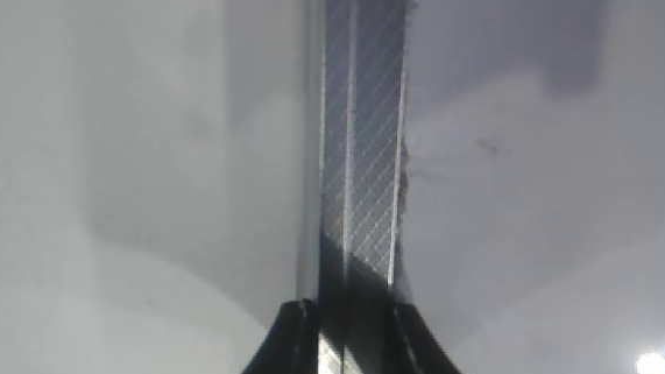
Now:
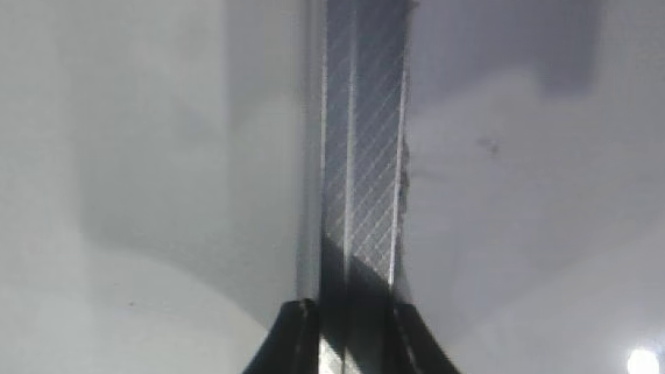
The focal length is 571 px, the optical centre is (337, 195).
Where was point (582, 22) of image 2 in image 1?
[590, 28]
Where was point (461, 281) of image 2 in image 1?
[470, 284]
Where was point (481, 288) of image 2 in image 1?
[490, 291]
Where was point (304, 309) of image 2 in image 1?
on the gripper
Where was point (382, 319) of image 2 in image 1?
on the gripper
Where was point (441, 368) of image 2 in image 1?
on the gripper
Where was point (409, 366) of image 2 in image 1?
on the gripper
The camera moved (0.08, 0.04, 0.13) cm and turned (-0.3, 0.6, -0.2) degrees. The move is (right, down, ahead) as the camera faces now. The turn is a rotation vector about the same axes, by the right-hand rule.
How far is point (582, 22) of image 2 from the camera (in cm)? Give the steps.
In image 1: (590, 28)
Lens distortion: small
With the camera's turn undone = (590, 28) rotated by (0.3, -0.6, 0.2) degrees = (584, 26)
Disparity in y = 26 - 22 = 4 px, too small to triangulate
Estimated depth ~ 10.7 cm
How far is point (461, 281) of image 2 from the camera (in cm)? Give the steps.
In image 1: (470, 284)
Lens distortion: small
With the camera's turn undone = (470, 284) rotated by (0.3, -0.6, 0.2) degrees = (463, 281)
Disparity in x = 463 - 461 = 2 px, too small to triangulate
Estimated depth ~ 11.9 cm
